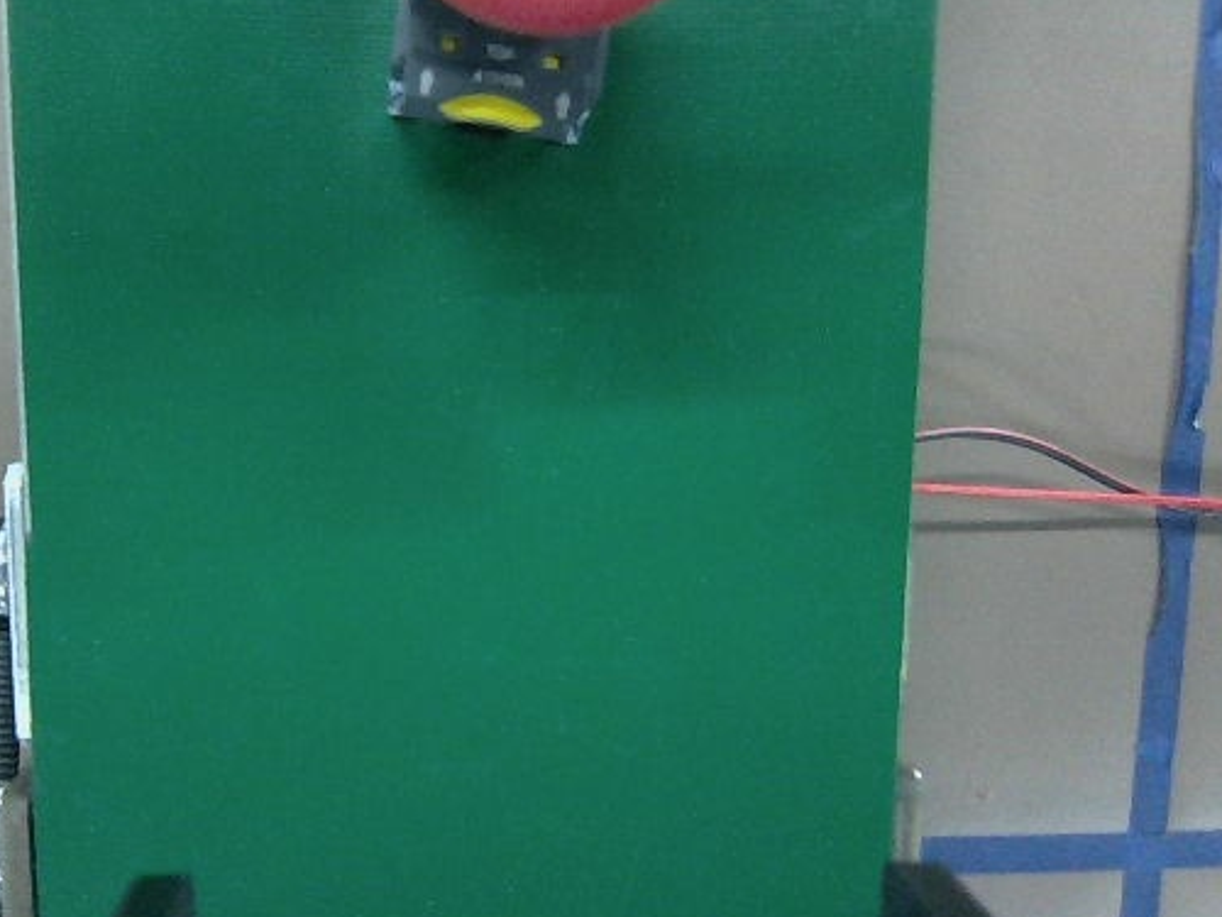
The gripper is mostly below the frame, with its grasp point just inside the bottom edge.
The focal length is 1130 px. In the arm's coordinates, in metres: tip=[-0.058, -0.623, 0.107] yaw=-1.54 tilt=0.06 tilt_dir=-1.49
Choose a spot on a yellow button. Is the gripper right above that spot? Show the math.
Yellow button: pixel (494, 111)
Going straight down, the gripper lands at: (506, 808)
Gap right in the picture ≈ -0.003 m
Gap up in the picture ≈ 0.112 m
Picture right, in the arm's axes = (cos(yaw), sin(yaw)) = (cos(-1.54), sin(-1.54)) = (0.031, -1.000)
Picture up, in the arm's axes = (-sin(yaw), cos(yaw)) = (1.000, 0.031)
Move = gap right × picture right + gap up × picture up = -0.003 × (0.031, -1.000) + 0.112 × (1.000, 0.031) = (0.112, 0.006) m
Target = tip + move = (-0.058, -0.623) + (0.112, 0.006) = (0.054, -0.617) m
Length of the move = √(0.112² + 0.006²) = 0.112 m
Lined up (within 0.02 m)? 0.112 ≥ 0.02, so no
